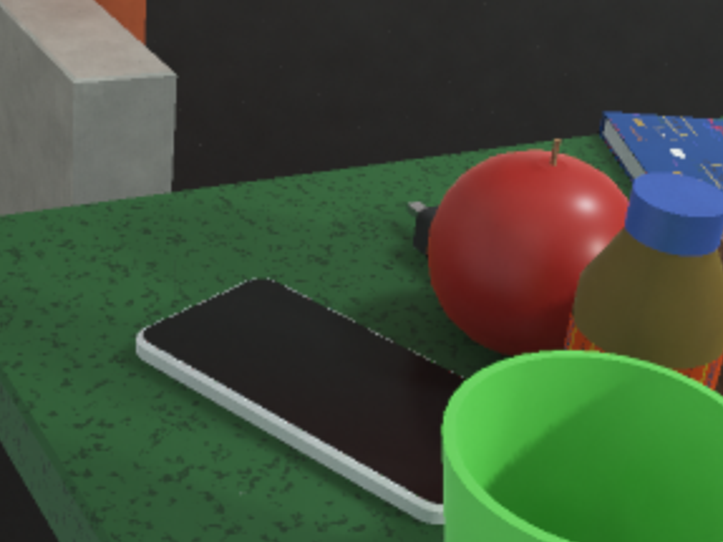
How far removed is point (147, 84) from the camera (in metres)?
1.686

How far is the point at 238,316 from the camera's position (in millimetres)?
495

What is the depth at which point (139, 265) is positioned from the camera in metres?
0.536

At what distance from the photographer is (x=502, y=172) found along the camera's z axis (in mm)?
475
